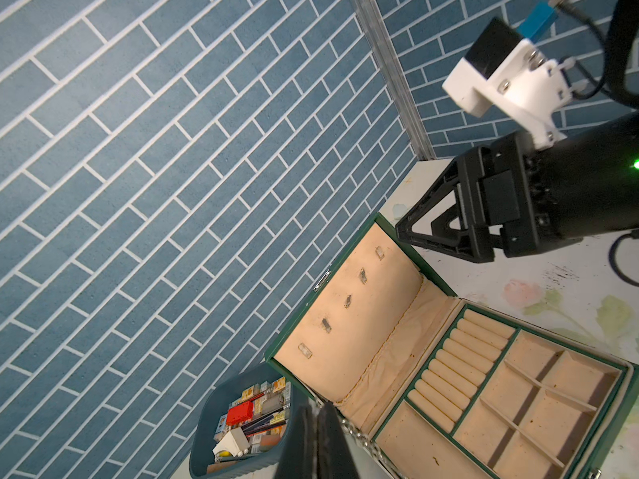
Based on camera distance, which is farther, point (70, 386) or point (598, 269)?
point (70, 386)

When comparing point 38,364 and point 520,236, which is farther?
point 38,364

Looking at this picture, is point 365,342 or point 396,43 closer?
point 365,342

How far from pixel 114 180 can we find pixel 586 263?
722 millimetres

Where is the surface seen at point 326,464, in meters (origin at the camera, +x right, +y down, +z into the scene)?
(0.002, 0.052, 0.063)

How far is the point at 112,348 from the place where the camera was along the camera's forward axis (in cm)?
46.6

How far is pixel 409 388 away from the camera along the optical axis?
1.113 ft

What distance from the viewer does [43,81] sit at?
38.9cm

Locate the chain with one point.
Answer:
(360, 438)

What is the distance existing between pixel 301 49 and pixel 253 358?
65.4cm

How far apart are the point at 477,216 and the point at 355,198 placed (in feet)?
1.85

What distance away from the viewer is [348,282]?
35.3 centimetres

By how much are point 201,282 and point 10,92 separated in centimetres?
36.9

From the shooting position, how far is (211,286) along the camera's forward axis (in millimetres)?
557

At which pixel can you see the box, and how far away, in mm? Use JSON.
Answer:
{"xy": [632, 398], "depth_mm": 248}

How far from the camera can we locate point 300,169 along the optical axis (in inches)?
24.68

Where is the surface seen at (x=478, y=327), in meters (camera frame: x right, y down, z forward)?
(0.206, 0.108, 0.345)

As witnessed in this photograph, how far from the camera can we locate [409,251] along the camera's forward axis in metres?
0.38

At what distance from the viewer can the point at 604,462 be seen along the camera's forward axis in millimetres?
250
